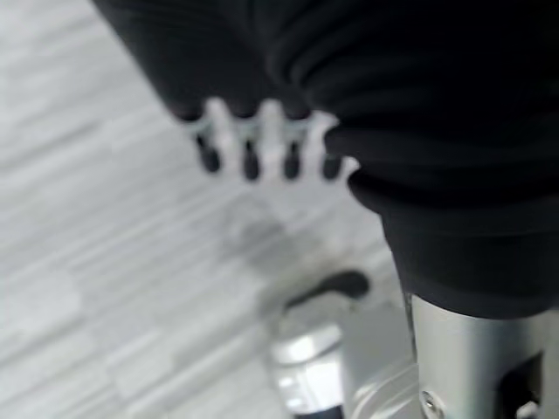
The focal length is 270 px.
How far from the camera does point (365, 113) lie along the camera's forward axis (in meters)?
0.103

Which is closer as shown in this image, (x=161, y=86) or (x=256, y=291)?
(x=161, y=86)

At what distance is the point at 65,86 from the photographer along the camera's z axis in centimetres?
58.1

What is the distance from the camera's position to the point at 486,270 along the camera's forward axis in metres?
0.114

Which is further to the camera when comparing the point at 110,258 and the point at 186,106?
the point at 110,258

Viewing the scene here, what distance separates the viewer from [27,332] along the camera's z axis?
1.507ft

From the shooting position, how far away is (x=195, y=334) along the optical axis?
47.6 cm

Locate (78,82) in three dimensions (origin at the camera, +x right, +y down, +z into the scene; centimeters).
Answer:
(-44.4, -30.6, 58.6)

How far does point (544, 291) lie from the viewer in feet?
0.374

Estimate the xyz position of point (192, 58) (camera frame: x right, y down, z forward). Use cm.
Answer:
(-3.1, -5.6, 9.2)

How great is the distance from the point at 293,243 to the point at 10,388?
0.527 meters

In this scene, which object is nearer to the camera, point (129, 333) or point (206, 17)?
point (206, 17)

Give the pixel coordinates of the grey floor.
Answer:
(96, 263)

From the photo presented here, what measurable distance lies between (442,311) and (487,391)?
49 millimetres

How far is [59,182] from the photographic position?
529mm

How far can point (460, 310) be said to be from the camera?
12.8cm

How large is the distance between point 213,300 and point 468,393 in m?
0.418

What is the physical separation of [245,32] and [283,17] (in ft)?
0.039
